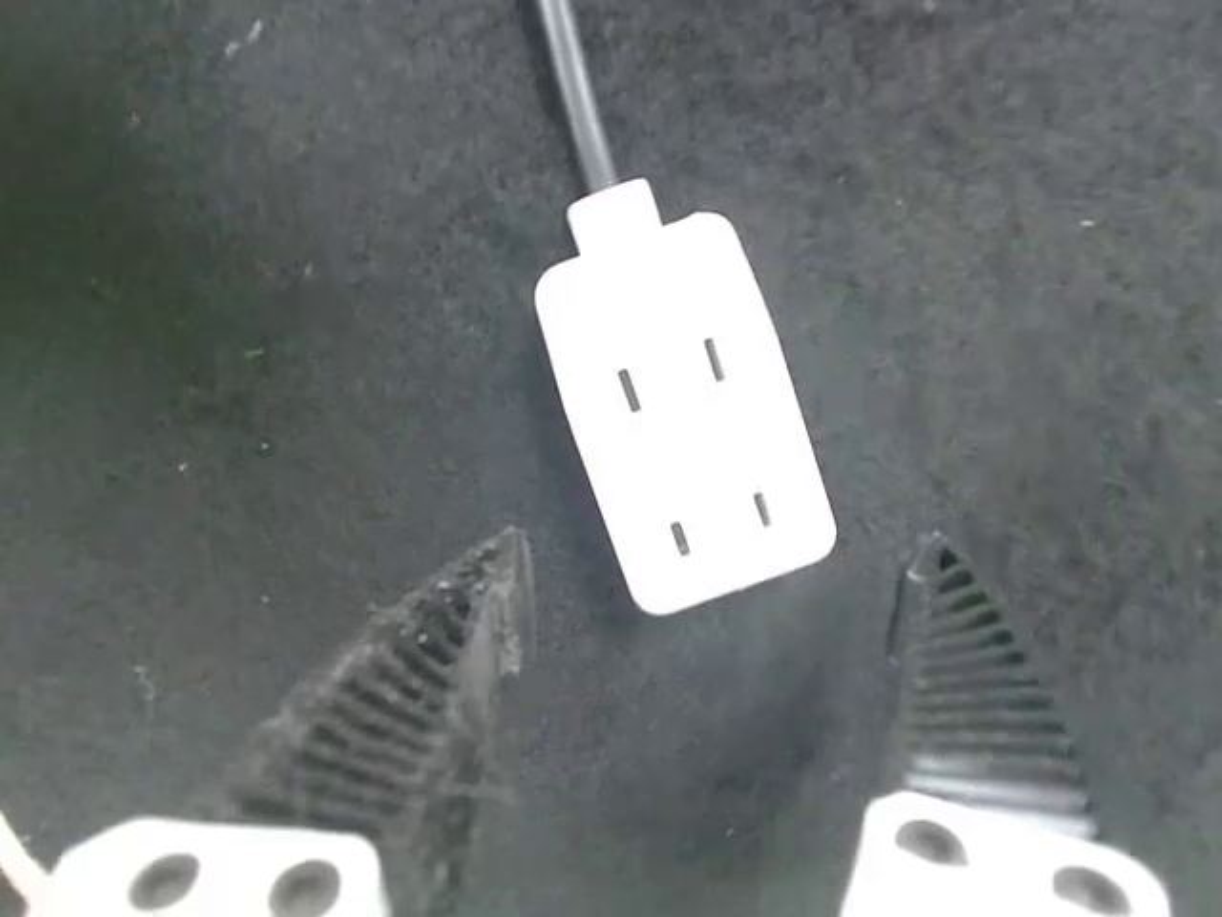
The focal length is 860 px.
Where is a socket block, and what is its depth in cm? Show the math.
Location: (678, 409)
Opposite edges: (607, 191), (745, 588)
Size in the image = √((745 - 607)² + (588 - 191)²) = 420 px
True size ≈ 5.9 cm
Distance = focal length × true size / size in the image = 860 × 5.9 / 420 = 12.1 cm
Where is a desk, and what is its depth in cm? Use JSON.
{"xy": [231, 230], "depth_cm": 12.6}
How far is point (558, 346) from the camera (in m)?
0.120
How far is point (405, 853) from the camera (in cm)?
7.9
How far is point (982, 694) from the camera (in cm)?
9.2
